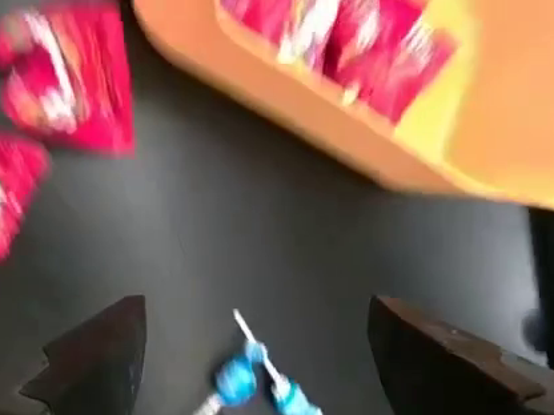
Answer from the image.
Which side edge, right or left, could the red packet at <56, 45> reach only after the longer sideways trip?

right

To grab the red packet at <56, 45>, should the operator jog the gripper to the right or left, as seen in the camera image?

left

